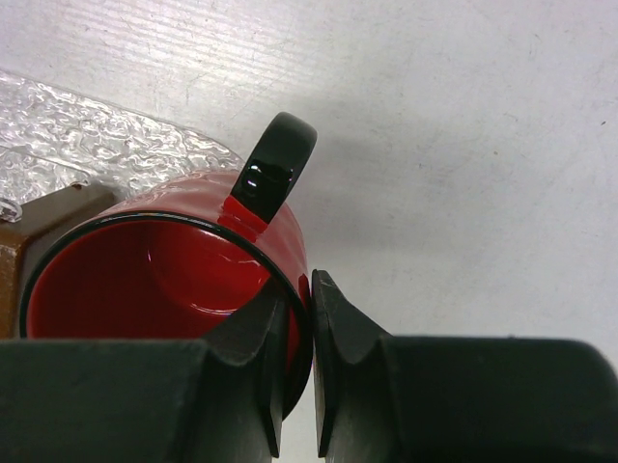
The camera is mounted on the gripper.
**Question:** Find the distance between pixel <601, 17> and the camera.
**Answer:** around 19.4 centimeters

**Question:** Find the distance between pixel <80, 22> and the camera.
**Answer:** around 18.3 centimeters

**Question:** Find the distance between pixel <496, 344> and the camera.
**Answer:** around 3.3 centimeters

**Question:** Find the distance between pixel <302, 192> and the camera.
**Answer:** around 21.5 centimeters

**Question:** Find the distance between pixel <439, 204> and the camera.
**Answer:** around 22.1 centimeters

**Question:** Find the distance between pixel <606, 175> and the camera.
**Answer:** around 22.0 centimeters

